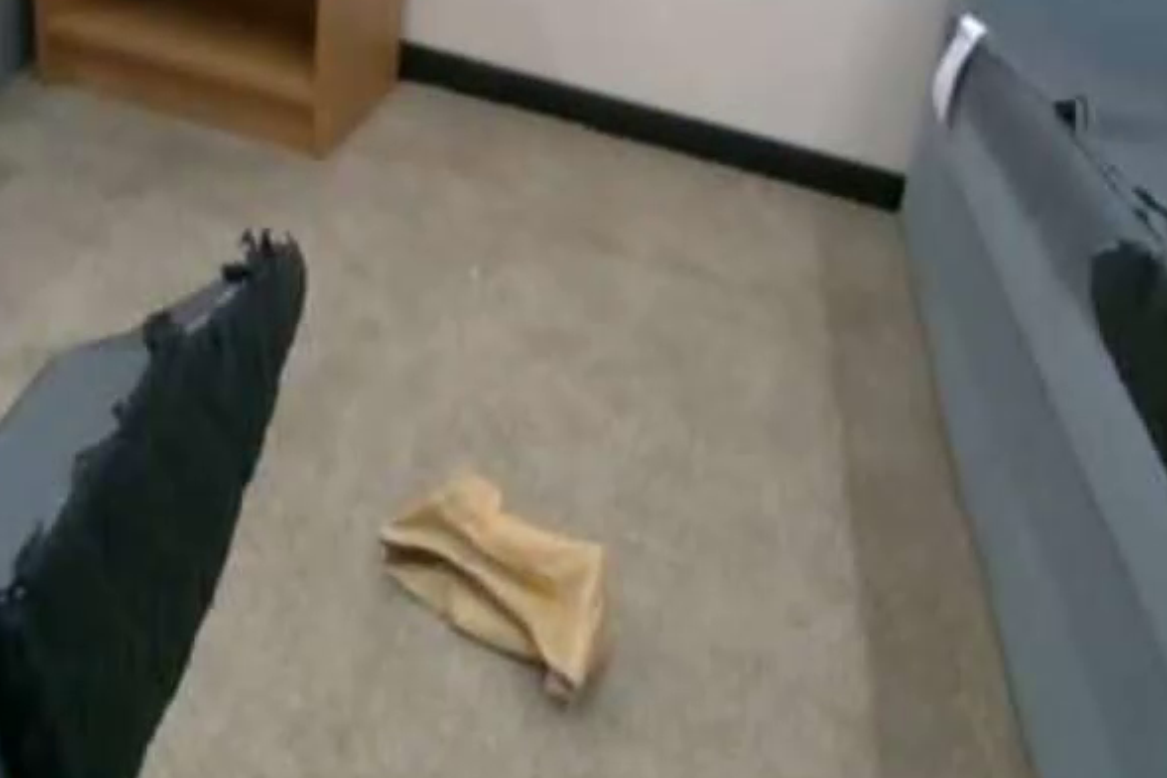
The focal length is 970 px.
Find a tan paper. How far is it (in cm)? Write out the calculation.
Location: (520, 586)
Edges: (413, 508), (604, 640)
Size in pixels = √((604 - 413)² + (640 - 508)²) = 232 px
Physical size ≈ 16.8 cm
Depth = focal length · physical size / size in pixels = 970 · 16.8 / 232 = 70.2 cm
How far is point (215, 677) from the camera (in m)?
0.642
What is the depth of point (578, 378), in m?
1.005
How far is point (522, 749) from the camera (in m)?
0.651
